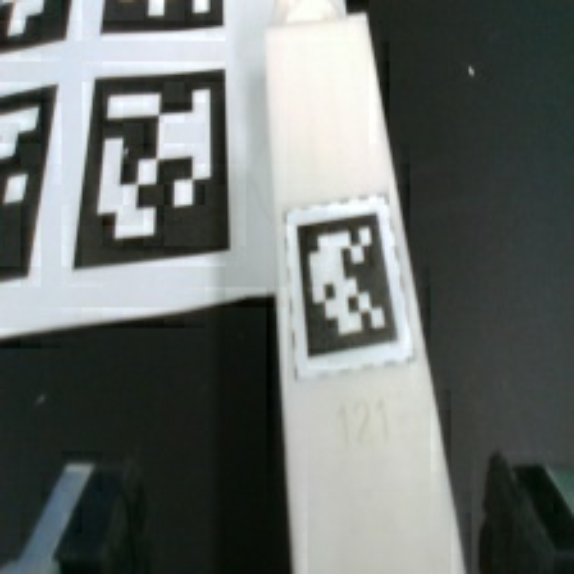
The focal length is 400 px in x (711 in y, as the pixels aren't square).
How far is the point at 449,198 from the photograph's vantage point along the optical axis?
0.138 meters

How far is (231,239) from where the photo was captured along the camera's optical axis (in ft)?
0.432

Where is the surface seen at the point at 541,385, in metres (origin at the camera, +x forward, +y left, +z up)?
(0.117, -0.072, -0.017)

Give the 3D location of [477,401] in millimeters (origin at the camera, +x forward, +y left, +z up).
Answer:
(115, -53, -19)

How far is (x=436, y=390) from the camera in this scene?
116mm

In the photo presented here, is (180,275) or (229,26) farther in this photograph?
(229,26)

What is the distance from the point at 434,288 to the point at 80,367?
106 mm

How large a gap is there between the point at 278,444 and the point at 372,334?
0.119ft

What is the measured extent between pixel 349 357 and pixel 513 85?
0.371ft

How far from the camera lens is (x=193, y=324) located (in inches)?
4.80

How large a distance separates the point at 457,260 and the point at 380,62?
5.6 cm

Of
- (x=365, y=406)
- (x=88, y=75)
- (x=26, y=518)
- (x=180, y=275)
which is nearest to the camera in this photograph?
(x=365, y=406)

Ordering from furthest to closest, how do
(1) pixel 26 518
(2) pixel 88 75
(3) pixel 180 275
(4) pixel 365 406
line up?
(2) pixel 88 75, (3) pixel 180 275, (1) pixel 26 518, (4) pixel 365 406

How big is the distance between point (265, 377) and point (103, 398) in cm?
4.5

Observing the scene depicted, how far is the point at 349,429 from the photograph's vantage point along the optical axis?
81 mm

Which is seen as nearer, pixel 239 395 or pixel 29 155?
pixel 239 395

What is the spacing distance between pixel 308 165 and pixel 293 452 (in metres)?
0.043

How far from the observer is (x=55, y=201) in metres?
0.135

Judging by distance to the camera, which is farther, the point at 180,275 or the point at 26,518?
the point at 180,275

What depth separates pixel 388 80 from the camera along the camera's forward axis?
0.156 m

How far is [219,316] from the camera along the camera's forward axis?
0.123 meters

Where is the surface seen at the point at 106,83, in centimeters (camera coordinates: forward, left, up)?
(15.3, 6.9, 4.2)

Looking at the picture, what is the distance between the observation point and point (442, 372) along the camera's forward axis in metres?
0.117
